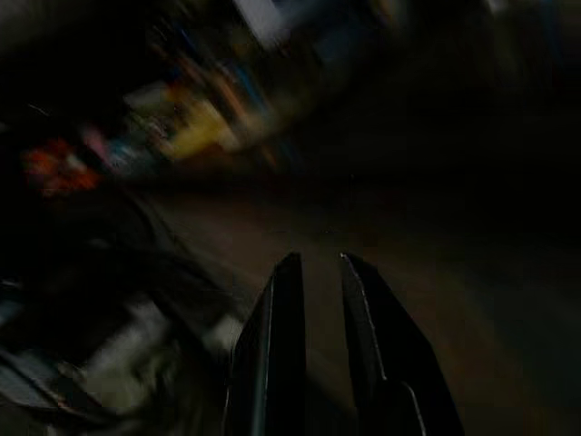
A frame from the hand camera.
> What depth does the camera see pixel (365, 371) at (centimeters)? Roughly is fine.
7
> What depth does the camera see pixel (251, 340) at (centimeters)? Roughly is fine.
8
> What depth does the camera see pixel (270, 290) at (centimeters)? Roughly is fine.
9
> What depth does the camera see pixel (272, 286) at (centimeters)? Roughly is fine.
9
> What depth does the camera see pixel (156, 421) at (centimeters)? Roughly is fine.
83
> What depth does the camera see pixel (241, 346) at (centimeters)? Roughly is fine.
8
> Say the depth of pixel (369, 352). In centimeters, please. Roughly is fine.
7
